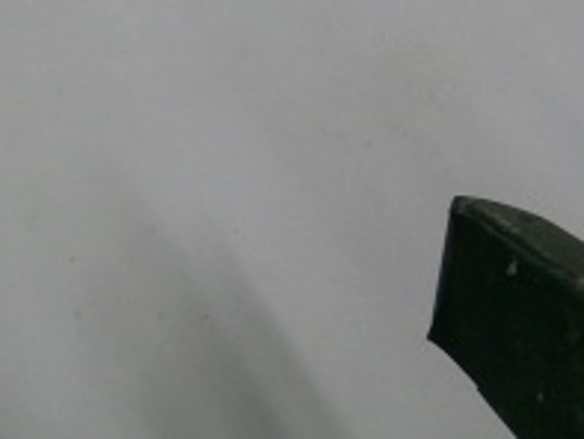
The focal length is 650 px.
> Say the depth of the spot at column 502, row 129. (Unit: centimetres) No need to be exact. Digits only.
19
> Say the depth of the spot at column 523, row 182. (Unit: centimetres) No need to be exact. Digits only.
18
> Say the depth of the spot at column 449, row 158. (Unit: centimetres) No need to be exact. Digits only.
18
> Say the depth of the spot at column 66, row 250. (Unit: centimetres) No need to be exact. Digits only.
15
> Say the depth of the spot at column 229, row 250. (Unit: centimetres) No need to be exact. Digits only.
16
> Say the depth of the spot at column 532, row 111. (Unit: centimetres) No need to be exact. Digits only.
19
